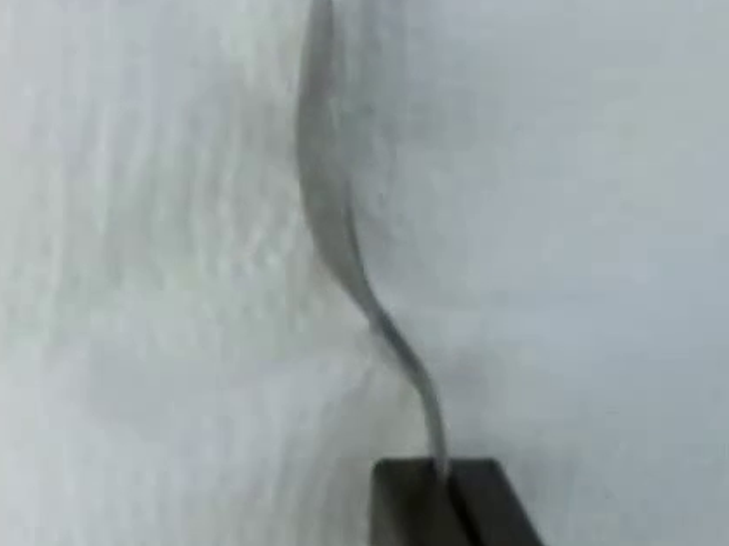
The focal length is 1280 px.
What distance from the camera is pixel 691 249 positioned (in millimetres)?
185

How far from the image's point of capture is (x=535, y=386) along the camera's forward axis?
0.179m

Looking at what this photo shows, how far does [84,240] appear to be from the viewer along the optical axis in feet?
0.560

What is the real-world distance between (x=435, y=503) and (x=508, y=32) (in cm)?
6.9

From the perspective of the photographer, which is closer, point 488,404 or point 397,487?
point 397,487

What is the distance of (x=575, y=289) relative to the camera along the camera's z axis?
182 mm

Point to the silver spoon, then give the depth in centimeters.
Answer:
[322, 153], 17.8 centimeters

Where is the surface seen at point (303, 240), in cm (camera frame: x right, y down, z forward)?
(-0.9, -0.4, 17.6)

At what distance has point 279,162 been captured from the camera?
0.579 feet

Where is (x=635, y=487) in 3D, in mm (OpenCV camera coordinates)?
(37, 30, 181)

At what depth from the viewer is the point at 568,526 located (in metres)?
0.178

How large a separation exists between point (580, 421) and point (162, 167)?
0.067 meters

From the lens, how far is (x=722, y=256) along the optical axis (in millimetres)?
185

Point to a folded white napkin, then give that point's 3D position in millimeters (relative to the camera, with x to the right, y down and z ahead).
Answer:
(689, 199), at (44, -10, 185)

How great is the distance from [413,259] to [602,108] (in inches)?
1.32

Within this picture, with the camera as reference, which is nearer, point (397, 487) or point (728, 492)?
point (397, 487)

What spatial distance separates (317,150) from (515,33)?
0.032m

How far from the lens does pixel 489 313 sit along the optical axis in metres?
0.180
